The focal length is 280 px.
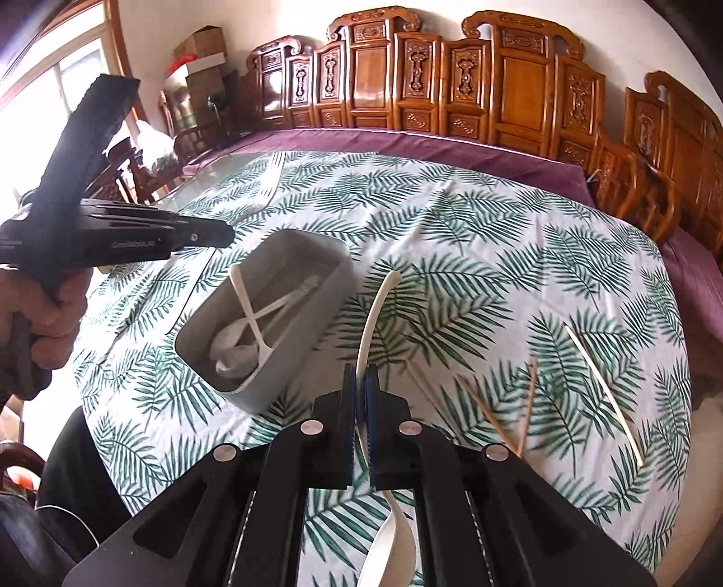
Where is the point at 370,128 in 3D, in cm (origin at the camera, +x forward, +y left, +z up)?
(114.0, -5.2, 84.1)

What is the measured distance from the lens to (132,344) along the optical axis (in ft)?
1.05

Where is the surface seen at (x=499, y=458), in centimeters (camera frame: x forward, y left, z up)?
(6.3, -4.0, -4.4)

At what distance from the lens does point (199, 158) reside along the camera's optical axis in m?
1.30

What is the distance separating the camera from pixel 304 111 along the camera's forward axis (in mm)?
1272

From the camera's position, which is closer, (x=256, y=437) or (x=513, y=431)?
(x=513, y=431)

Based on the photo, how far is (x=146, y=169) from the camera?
1280 millimetres

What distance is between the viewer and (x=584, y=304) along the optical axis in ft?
0.88

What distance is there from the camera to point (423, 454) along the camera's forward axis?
68mm

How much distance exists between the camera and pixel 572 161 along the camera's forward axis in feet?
2.43

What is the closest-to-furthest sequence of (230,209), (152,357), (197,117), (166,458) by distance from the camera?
(166,458)
(152,357)
(230,209)
(197,117)

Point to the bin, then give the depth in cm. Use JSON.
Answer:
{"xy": [316, 325], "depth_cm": 27.5}

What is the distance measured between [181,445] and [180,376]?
0.09 m

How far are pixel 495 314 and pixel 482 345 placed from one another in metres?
0.04

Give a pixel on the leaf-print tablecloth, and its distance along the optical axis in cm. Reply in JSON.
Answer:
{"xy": [475, 235], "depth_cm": 36.8}

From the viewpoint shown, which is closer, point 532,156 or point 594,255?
point 594,255

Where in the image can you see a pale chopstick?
(606, 388)

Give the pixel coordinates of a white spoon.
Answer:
(374, 316)

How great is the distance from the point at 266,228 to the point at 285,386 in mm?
299

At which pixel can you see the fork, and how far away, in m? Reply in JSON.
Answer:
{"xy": [270, 179], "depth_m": 0.598}

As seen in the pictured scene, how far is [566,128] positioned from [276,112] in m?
1.56

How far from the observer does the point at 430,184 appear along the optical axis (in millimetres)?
477
